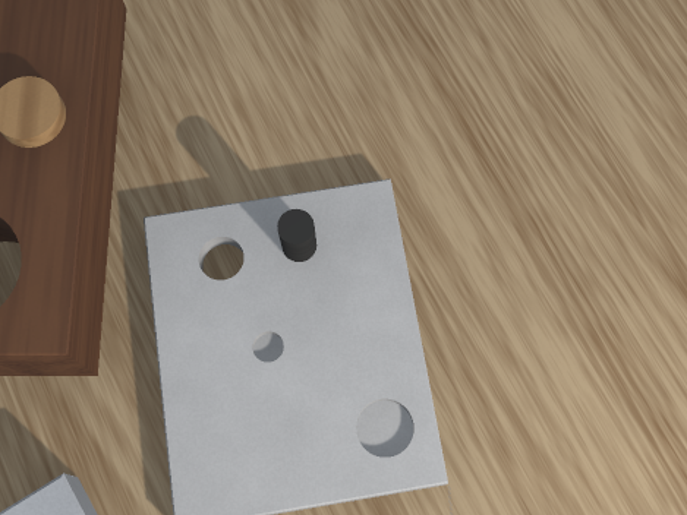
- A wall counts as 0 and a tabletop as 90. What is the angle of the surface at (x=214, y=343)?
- 90°
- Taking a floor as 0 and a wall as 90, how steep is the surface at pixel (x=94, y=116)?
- 88°
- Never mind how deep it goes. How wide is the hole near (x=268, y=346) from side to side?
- 1 cm
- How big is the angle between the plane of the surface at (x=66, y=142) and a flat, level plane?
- 0°
